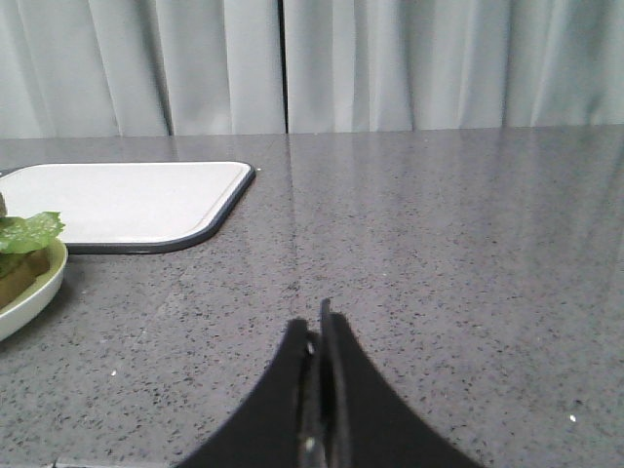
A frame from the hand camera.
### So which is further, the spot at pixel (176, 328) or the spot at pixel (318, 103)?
spot at pixel (318, 103)

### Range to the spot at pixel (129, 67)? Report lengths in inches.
29.8

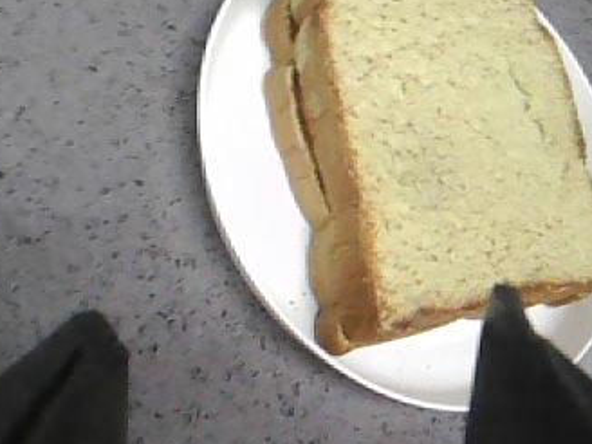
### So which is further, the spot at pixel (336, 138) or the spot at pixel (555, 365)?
spot at pixel (336, 138)

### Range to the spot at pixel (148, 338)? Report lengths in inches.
10.6

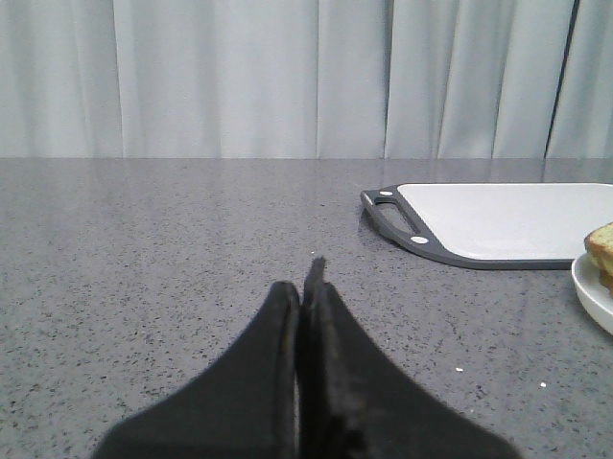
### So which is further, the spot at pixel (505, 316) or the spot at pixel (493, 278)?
spot at pixel (493, 278)

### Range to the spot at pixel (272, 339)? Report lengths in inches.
3.5

